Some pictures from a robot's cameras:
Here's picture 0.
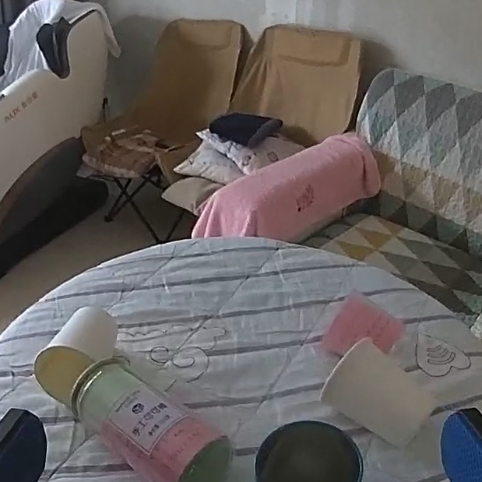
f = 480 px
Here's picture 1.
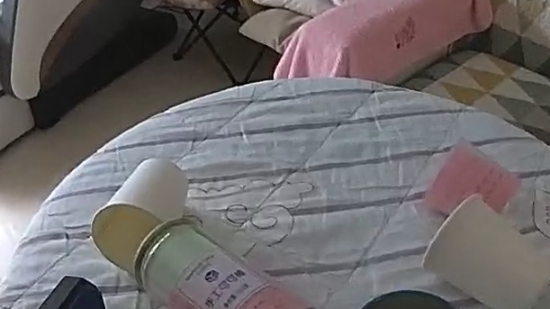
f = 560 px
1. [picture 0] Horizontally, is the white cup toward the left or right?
right
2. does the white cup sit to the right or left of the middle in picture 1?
right
